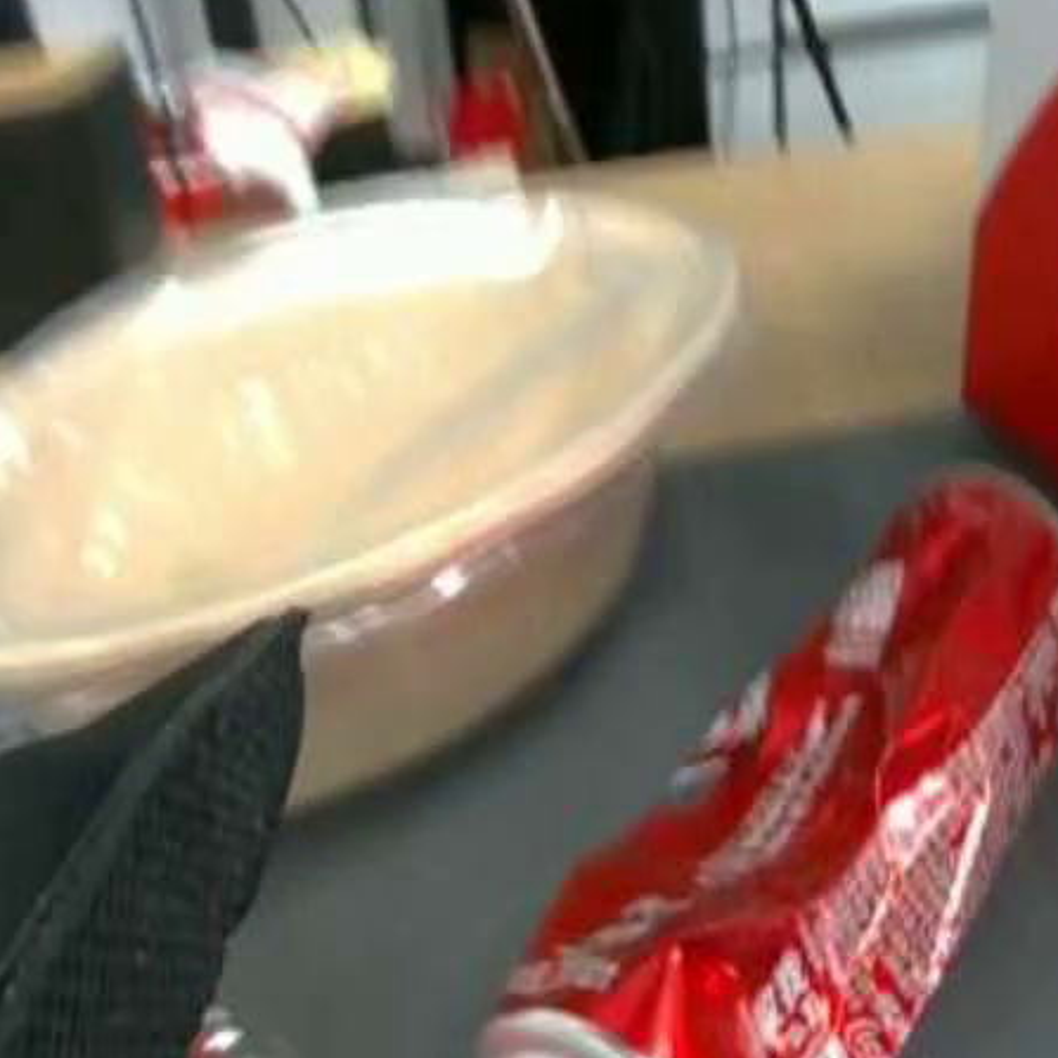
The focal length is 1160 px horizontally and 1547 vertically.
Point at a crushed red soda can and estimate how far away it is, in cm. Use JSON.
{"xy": [727, 978], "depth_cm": 16.2}
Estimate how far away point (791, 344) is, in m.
0.419
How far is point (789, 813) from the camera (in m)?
0.196
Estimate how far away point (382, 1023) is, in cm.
23.2
